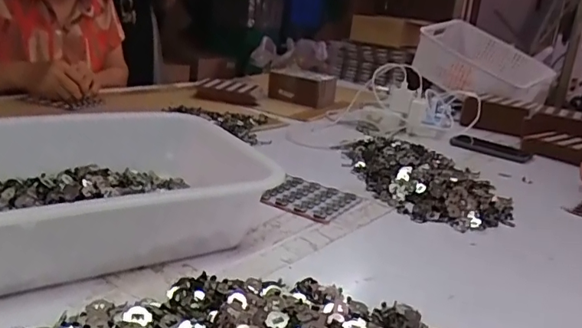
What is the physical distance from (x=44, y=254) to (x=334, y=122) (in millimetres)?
888

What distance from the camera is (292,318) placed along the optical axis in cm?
42.9

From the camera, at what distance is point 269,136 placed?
3.355 feet

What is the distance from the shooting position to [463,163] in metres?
1.002

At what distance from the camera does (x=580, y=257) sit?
64.4 cm

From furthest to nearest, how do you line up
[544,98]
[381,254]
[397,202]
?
[544,98]
[397,202]
[381,254]

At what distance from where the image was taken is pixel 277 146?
1.031 m

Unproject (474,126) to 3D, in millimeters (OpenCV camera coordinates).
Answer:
(470, -97, 1310)

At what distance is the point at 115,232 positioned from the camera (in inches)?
18.09

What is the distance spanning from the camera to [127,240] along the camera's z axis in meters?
0.472

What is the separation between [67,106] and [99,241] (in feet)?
2.279

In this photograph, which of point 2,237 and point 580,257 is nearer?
point 2,237

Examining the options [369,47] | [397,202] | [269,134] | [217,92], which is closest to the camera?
[397,202]

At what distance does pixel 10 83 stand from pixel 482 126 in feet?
3.692

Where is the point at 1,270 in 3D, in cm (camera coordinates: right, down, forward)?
(-25.0, 9.2, 44.2)

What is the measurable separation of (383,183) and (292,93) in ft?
2.054

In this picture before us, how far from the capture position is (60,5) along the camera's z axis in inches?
49.78

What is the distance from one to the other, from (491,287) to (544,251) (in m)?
0.142

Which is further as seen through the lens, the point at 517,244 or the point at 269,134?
the point at 269,134

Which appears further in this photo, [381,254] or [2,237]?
[381,254]

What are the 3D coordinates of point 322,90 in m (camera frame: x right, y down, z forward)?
(0.086, -0.197, 1.376)

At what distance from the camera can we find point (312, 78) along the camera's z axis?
136.0 cm

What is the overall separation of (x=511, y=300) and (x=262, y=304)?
27.3 cm
